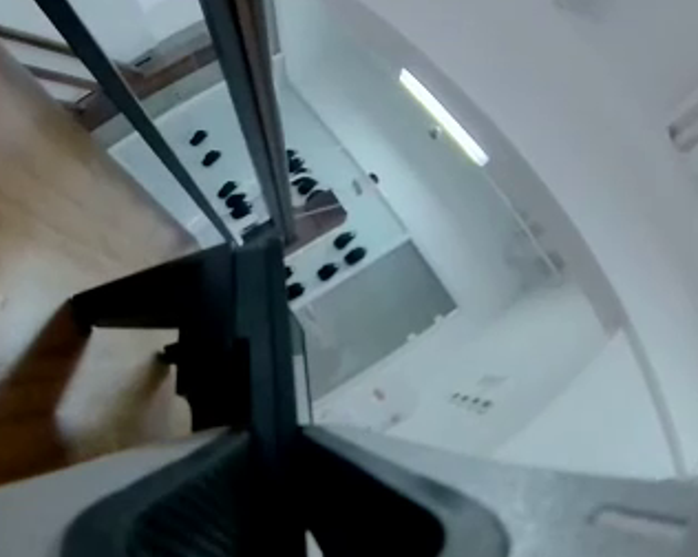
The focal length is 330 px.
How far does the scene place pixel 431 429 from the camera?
2.237m

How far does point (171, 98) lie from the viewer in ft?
10.778

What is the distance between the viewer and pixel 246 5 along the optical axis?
370mm

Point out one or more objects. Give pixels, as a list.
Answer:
- slim black plastic handset [257, 368]

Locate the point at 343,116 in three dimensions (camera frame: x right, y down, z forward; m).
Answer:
(-0.007, -2.061, 4.032)

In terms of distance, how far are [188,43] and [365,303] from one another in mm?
3075

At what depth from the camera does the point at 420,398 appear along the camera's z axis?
2.871 metres

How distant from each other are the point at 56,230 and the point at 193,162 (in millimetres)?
4310

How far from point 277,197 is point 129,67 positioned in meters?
1.747

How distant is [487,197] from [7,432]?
4.290 metres

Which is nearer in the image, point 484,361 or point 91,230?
point 91,230

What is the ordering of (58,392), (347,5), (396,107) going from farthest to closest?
1. (396,107)
2. (347,5)
3. (58,392)

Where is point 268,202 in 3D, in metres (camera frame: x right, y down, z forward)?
(-0.256, -0.251, 1.047)

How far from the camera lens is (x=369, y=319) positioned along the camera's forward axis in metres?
3.855

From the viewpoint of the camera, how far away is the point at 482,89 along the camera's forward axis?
1.852 metres

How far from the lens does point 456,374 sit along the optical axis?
2.984 m

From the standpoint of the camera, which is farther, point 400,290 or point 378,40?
point 400,290

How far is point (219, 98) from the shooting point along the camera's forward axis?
3.947m
